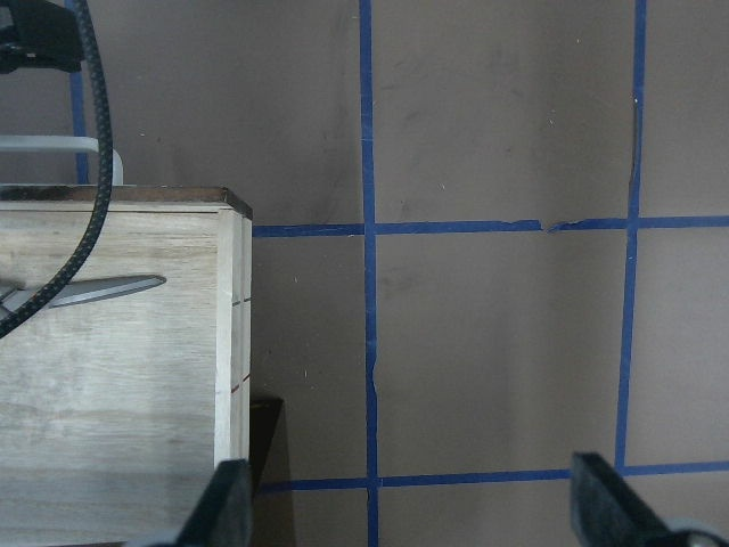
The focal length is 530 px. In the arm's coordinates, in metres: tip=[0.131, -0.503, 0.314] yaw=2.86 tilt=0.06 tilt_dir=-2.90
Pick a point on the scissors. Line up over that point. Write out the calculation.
Scissors: at (95, 290)
Spot straight below the gripper: (366, 312)
Gap right in the image ≈ -0.185 m
Gap up in the image ≈ 0.038 m
Image right, in the arm's axes = (cos(yaw), sin(yaw)) = (cos(2.86), sin(2.86)) = (-0.961, 0.278)
Image up, in the arm's axes = (-sin(yaw), cos(yaw)) = (-0.278, -0.961)
Move = gap right × image right + gap up × image up = -0.185 × (-0.961, 0.278) + 0.038 × (-0.278, -0.961) = (0.167, -0.088) m
Goal = tip + move = (0.131, -0.503) + (0.167, -0.088) = (0.298, -0.591) m
Length of the move = √(0.167² + (-0.088)²) = 0.189 m
Lined up before moving (within 0.02 m)? 0.189 ≥ 0.02, so no
